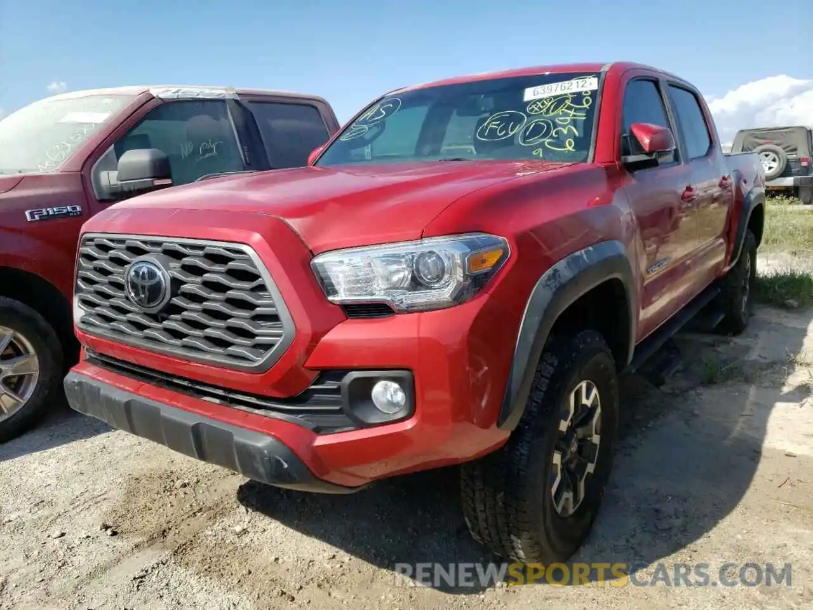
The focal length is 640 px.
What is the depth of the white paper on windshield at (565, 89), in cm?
305.7
